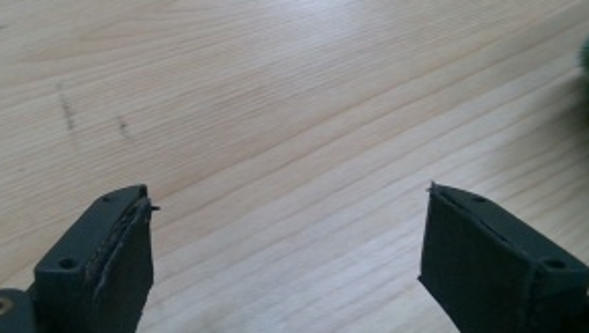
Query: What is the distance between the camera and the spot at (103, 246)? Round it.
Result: 7 centimeters
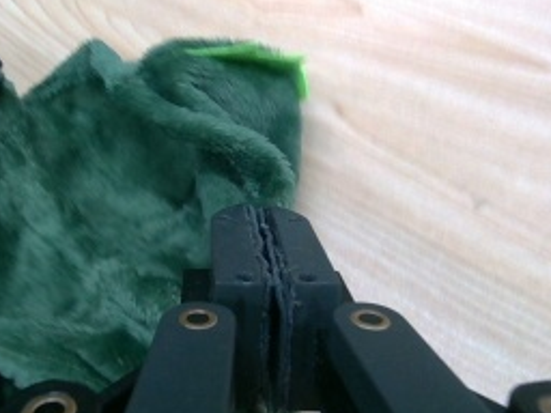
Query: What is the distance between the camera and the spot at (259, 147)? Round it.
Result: 11 centimeters
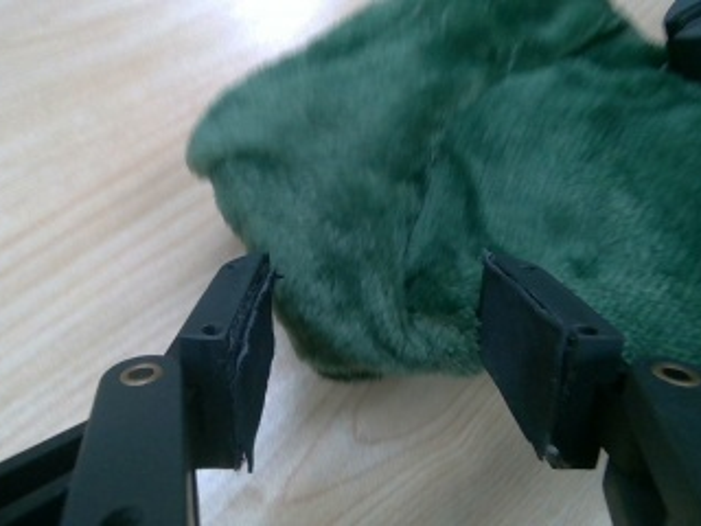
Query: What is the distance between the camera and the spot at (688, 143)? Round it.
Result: 12 centimeters
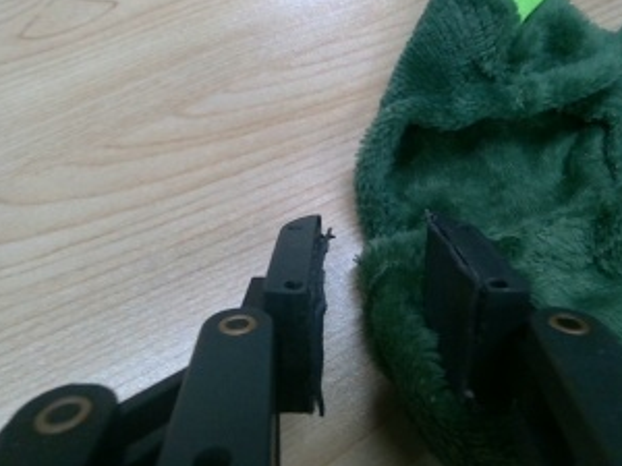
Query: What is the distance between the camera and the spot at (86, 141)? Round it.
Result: 13 centimeters
